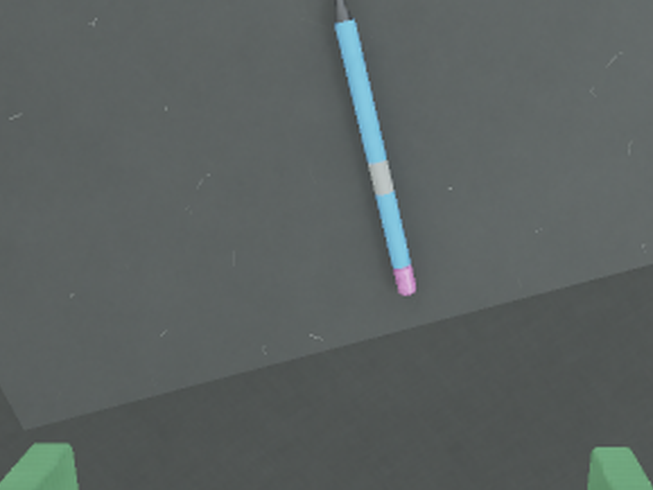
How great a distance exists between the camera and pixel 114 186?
11.88 inches

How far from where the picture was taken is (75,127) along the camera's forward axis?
0.969 feet

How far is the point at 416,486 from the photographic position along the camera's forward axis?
337 mm

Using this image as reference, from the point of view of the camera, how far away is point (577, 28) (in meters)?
0.263

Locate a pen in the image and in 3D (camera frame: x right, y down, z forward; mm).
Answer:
(373,143), at (20, -39, 278)

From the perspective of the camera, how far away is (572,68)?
268 millimetres

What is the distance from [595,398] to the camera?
0.313 m

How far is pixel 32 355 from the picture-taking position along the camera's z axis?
1.087 ft

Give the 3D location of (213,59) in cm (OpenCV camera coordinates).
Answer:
(-4.2, -7.1, 28.1)

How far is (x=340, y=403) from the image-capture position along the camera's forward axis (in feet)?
1.069
